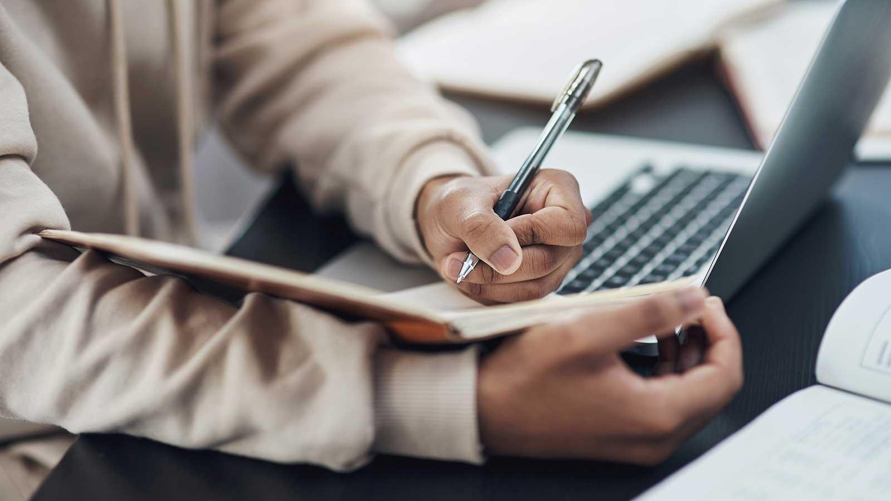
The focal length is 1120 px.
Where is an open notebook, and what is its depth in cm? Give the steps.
Pixel: (347, 297)
Edges: (40, 234), (686, 284)
Size in the image = √((686 − 40)² + (284 − 234)²) = 648 px
Physical size ≈ 25.1 cm
Depth = focal length × physical size / size in the image = 1120 × 25.1 / 648 = 43.4 cm
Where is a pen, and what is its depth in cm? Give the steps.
Pixel: (544, 145)
Edges: (459, 281), (595, 59)
Size in the image = √((595 − 459)² + (281 − 59)²) = 260 px
Physical size ≈ 12.4 cm
Depth = focal length × physical size / size in the image = 1120 × 12.4 / 260 = 53.4 cm
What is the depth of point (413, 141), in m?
0.625
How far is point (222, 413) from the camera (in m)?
0.445
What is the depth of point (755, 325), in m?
0.540
